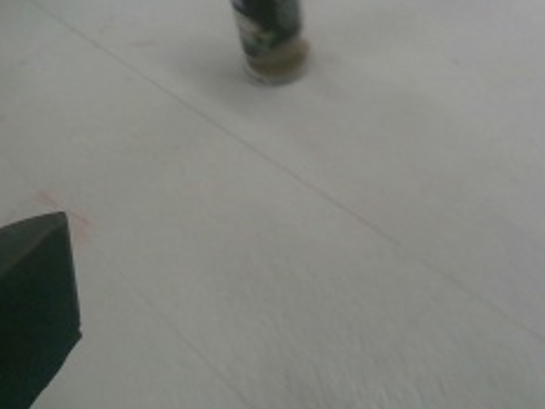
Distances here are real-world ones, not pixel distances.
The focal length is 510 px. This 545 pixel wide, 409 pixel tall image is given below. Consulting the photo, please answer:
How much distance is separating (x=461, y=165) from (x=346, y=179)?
0.056 m

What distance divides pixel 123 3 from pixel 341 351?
0.297 m

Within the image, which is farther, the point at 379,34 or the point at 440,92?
the point at 379,34

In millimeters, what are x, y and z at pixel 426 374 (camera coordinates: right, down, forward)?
(58, 65, 193)

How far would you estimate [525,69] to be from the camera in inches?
10.77

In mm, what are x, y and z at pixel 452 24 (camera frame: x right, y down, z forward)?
(108, -108, 303)

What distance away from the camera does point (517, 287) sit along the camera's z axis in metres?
0.207

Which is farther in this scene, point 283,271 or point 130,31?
point 130,31

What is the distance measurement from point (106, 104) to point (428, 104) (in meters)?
0.187

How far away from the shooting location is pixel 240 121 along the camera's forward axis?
0.285 meters

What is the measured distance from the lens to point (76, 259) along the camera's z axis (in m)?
0.247

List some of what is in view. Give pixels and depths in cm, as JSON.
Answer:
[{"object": "jar", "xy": [266, 17], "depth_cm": 25.9}]

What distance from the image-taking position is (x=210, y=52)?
1.059 feet

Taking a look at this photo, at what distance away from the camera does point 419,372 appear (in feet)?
0.636

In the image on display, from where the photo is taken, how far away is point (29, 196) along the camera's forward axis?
27.6 centimetres

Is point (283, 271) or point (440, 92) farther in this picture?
point (440, 92)

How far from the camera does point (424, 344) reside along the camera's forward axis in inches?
7.86

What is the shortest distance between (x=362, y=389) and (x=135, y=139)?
181mm
